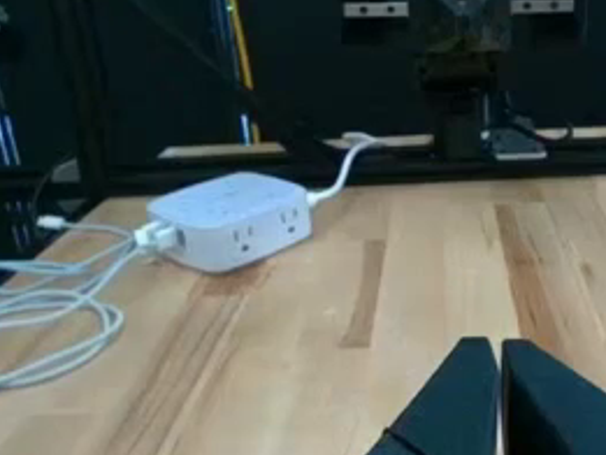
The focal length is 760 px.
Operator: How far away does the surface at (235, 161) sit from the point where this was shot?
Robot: Estimated at 81.6 centimetres.
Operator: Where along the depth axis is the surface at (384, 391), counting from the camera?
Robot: It's roughly 40.4 centimetres from the lens.
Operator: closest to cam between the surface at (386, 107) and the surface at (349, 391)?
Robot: The surface at (349, 391).
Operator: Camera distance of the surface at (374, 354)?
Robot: The camera is 44.1 centimetres from the surface at (374, 354).
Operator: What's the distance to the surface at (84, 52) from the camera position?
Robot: Around 76.4 centimetres.
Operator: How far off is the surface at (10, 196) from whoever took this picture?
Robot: 83.6 centimetres.
